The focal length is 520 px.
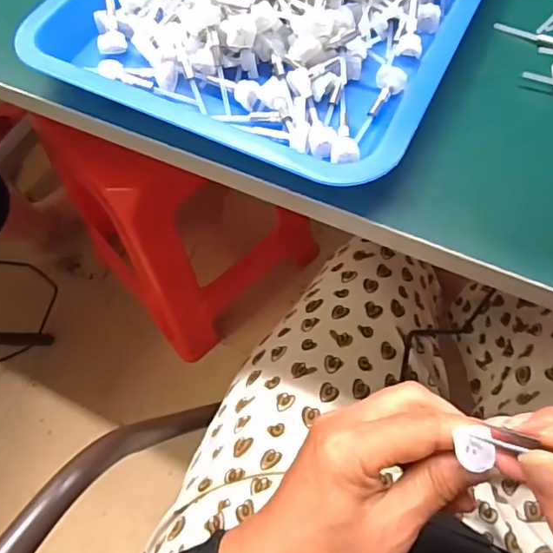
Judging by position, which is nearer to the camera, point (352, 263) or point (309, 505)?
point (309, 505)

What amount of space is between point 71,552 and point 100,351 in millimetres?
345

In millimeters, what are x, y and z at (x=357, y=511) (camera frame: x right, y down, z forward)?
(35, 101, 235)

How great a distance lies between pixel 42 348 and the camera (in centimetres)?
108.0

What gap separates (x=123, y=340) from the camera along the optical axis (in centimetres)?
108.0

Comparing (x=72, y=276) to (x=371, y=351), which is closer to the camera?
(x=371, y=351)

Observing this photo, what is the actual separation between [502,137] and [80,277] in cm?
99.1

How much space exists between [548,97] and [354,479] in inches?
10.29

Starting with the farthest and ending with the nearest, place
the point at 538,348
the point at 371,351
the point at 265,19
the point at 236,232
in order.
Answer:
1. the point at 236,232
2. the point at 538,348
3. the point at 371,351
4. the point at 265,19

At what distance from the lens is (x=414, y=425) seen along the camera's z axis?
24.1 centimetres

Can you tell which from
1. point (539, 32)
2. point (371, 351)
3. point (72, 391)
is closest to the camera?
point (539, 32)

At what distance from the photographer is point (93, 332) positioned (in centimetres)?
108.4

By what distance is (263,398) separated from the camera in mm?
472

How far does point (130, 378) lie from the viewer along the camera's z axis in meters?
1.075

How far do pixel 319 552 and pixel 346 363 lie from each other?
0.834ft

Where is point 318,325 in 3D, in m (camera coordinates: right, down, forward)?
(0.041, 0.046, 0.509)

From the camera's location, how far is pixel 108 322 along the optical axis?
1.091 metres

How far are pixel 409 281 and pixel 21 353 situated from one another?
85.2 centimetres

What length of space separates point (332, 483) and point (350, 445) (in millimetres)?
18

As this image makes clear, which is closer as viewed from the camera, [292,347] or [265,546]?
[265,546]

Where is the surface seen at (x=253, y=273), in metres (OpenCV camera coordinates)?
(-0.042, -0.007, 0.979)

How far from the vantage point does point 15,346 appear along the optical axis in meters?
1.051

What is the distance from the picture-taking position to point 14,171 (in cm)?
120.6
